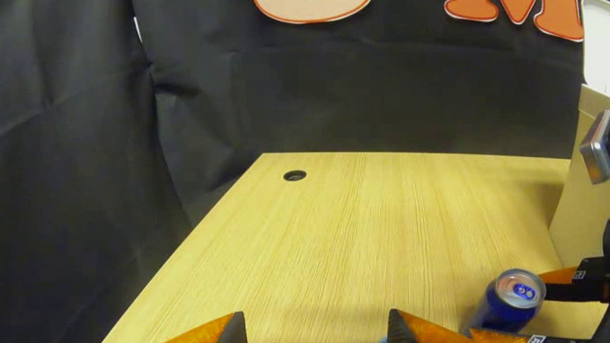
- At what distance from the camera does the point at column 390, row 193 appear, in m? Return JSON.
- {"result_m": 0.498}
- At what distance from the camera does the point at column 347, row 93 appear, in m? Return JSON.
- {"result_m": 0.629}
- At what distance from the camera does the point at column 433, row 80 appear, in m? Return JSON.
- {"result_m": 0.578}
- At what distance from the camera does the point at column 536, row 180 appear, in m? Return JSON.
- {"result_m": 0.480}
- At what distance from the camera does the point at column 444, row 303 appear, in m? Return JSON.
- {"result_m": 0.265}
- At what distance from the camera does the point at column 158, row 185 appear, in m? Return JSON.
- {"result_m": 0.712}
